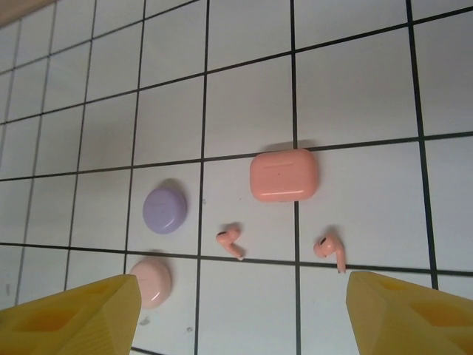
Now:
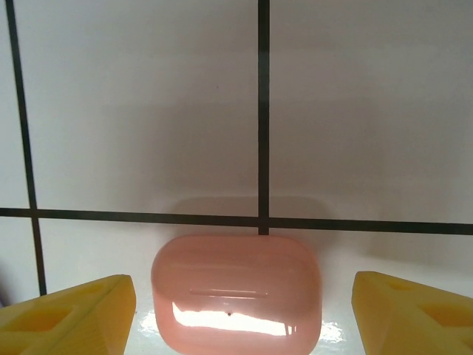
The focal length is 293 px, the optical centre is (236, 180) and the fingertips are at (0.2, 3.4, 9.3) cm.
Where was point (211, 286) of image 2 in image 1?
[272, 164]
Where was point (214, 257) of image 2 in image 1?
[273, 155]
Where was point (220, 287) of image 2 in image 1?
[275, 164]
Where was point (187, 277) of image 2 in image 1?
[263, 163]
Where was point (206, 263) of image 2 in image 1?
[270, 157]
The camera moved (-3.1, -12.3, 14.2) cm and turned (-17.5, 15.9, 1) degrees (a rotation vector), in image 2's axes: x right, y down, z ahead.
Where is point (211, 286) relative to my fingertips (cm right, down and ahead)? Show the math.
In image 1: (272, 164)
Lens distortion: small
Without the rotation = (272, 164) rotated by (17.5, -15.9, -1) degrees = (188, 69)
Disparity in y = 69 - 286 = -217 px
Pixels from centre = 69 - 180 = -111 px
Depth = (focal length × move down - pixels from centre × move ahead) / disparity = (293 × (-12.3) - (-111) × 14.2) / (-217) = (-3603.9 - (-1576.2)) / (-217) = -2027.7 / (-217) = 9.3 cm
Right of the camera = (x - centre x) × depth / focal length = (211 - 236) × 9.3 / 293 = -0.8 cm
Down from the camera = (y - centre y) × depth / focal length = (286 - 180) × 9.3 / 293 = 3.4 cm
Offset = (right, down, depth) - fingertips = (-0.8, 3.4, 9.3) - (0.2, 3.4, 9.3) = (-1.0, 0.0, 0.0) cm
Between the fingers? yes
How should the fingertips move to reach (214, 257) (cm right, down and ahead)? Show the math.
In image 1: (273, 155)
Lens distortion: small
Without the rotation = (273, 155) rotated by (17.5, -15.9, -1) degrees = (189, 59)
Disparity in y = 59 - 257 = -198 px
Pixels from centre = 59 - 180 = -121 px
Depth = (focal length × move down - pixels from centre × move ahead) / disparity = (293 × (-12.3) - (-121) × 14.2) / (-198) = (-3603.9 - (-1718.2)) / (-198) = -1885.7 / (-198) = 9.5 cm
Right of the camera = (x - centre x) × depth / focal length = (214 - 236) × 9.5 / 293 = -0.7 cm
Down from the camera = (y - centre y) × depth / focal length = (257 - 180) × 9.5 / 293 = 2.5 cm
Offset = (right, down, depth) - fingertips = (-0.7, 2.5, 9.5) - (0.2, 3.4, 9.3) = (-0.9, -0.9, 0.2) cm
Between the fingers? maybe
